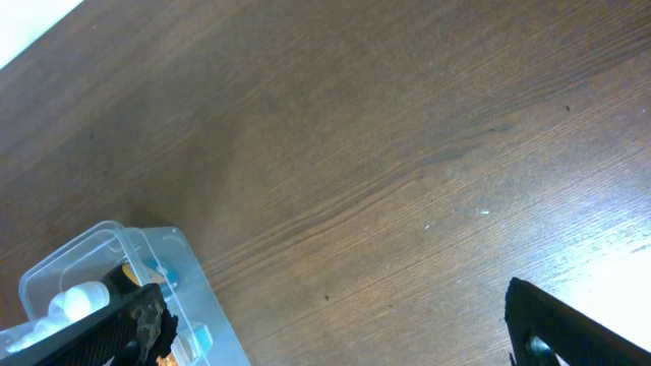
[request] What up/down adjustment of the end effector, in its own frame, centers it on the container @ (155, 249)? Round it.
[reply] down 13 centimeters
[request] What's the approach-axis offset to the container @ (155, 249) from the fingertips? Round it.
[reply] 20 centimeters
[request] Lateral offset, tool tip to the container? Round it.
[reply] left 17 centimeters
